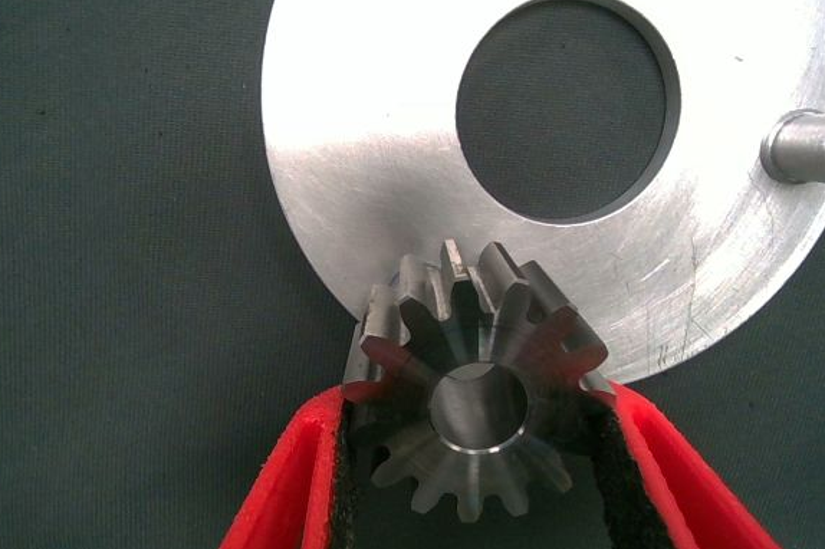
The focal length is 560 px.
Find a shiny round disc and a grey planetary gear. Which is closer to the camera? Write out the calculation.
Shiny round disc: pixel (371, 145), depth ≈ 11.8 cm
Grey planetary gear: pixel (473, 388), depth ≈ 9.3 cm
Depths: 9.3 < 11.8
Closer: grey planetary gear
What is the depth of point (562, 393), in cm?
8.4
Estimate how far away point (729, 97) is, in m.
0.12
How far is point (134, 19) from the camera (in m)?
0.12
